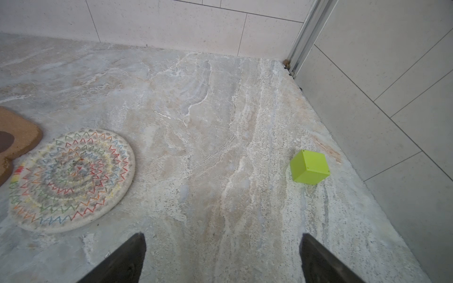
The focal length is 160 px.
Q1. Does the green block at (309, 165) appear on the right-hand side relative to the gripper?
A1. yes

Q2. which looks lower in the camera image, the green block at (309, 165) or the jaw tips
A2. In the camera image, the jaw tips appear lower than the green block at (309, 165).

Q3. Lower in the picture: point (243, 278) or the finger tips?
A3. In the picture, point (243, 278) appears lower than the finger tips.

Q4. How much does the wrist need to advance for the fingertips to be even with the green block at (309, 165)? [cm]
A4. 10.0cm more.

